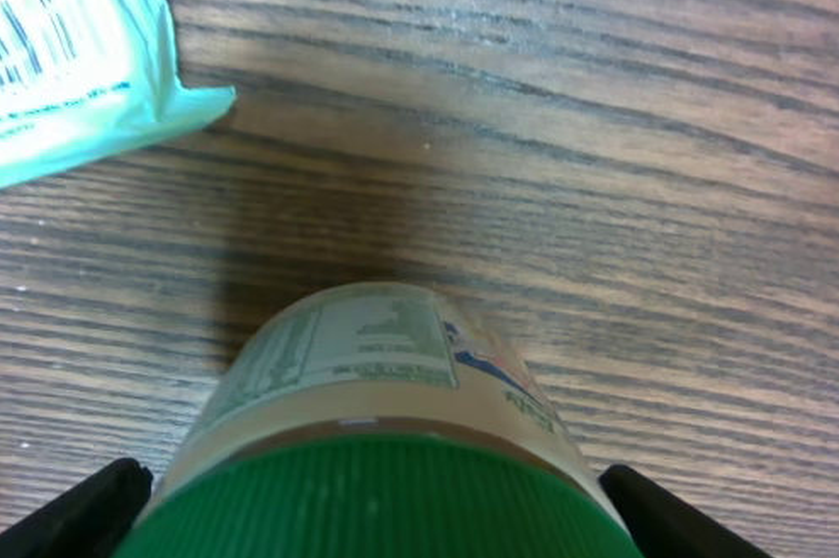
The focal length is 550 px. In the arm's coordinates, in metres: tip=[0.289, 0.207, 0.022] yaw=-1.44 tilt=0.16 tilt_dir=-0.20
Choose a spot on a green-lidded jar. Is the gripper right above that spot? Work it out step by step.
Green-lidded jar: pixel (379, 475)
Where the gripper would land: (380, 409)
Error right in the picture ≈ -0.003 m
Error up in the picture ≈ 0.025 m (measured parallel to the ground, though from here the point appears below the landing spot)
Picture right, in the arm's axes = (cos(yaw), sin(yaw)) = (cos(-1.44), sin(-1.44)) = (0.130, -0.991)
Picture up, in the arm's axes = (-sin(yaw), cos(yaw)) = (0.991, 0.130)
Move = error right · picture right + error up · picture up = -0.003 · (0.130, -0.991) + 0.025 · (0.991, 0.130) = (0.024, 0.006) m
Target = tip + move = (0.289, 0.207) + (0.024, 0.006) = (0.313, 0.213) m
Distance to move = √(0.024² + 0.006²) = 0.025 m
Lined up (within 0.02 m)? 0.025 ≥ 0.02, so no
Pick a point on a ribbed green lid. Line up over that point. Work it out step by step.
Ribbed green lid: pixel (349, 514)
Where the gripper would land: (380, 409)
Error right in the picture ≈ -0.005 m
Error up in the picture ≈ 0.023 m (measured parallel to the ground, though from here the point appears below the landing spot)
Picture right, in the arm's axes = (cos(yaw), sin(yaw)) = (cos(-1.44), sin(-1.44)) = (0.130, -0.991)
Picture up, in the arm's axes = (-sin(yaw), cos(yaw)) = (0.991, 0.130)
Move = error right · picture right + error up · picture up = -0.005 · (0.130, -0.991) + 0.023 · (0.991, 0.130) = (0.022, 0.008) m
Target = tip + move = (0.289, 0.207) + (0.022, 0.008) = (0.311, 0.215) m
Distance to move = √(0.022² + 0.008²) = 0.023 m
Lined up already (within 0.02 m)? 0.023 ≥ 0.02, so no
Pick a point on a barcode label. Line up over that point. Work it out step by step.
Barcode label: pixel (12, 43)
Where the gripper would land: (380, 409)
Error right in the picture ≈ -0.056 m
Error up in the picture ≈ 0.072 m
Picture right, in the arm's axes = (cos(yaw), sin(yaw)) = (cos(-1.44), sin(-1.44)) = (0.130, -0.991)
Picture up, in the arm's axes = (-sin(yaw), cos(yaw)) = (0.991, 0.130)
Move = error right · picture right + error up · picture up = -0.056 · (0.130, -0.991) + 0.072 · (0.991, 0.130) = (0.064, 0.065) m
Target = tip + move = (0.289, 0.207) + (0.064, 0.065) = (0.353, 0.272) m
Distance to move = √(0.064² + 0.065²) = 0.091 m
Lined up already (within 0.02 m)? 0.091 ≥ 0.02, so no
